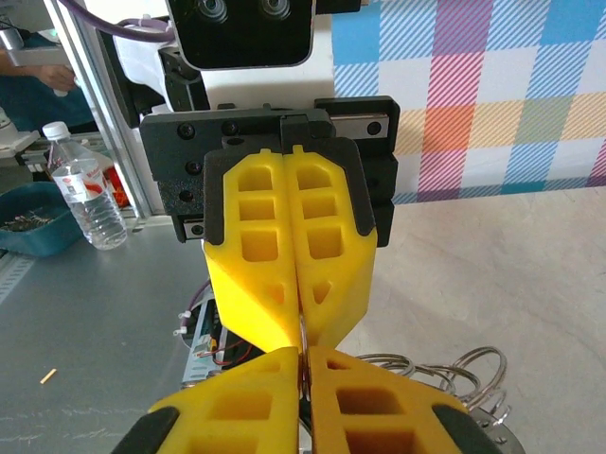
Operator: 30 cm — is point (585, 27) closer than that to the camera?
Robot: nope
